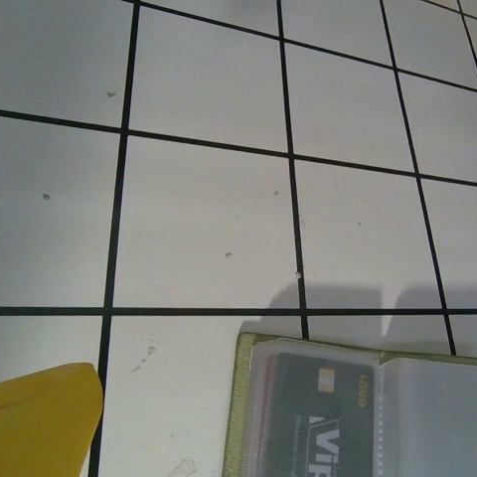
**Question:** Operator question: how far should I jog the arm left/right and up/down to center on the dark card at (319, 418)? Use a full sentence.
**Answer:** To line the gripper up with the dark card at (319, 418), it should move 1.4 cm to the right and 8.8 cm down.

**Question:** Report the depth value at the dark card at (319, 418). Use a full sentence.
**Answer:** The distance from the camera to the dark card at (319, 418) comes out to 18.8 cm.

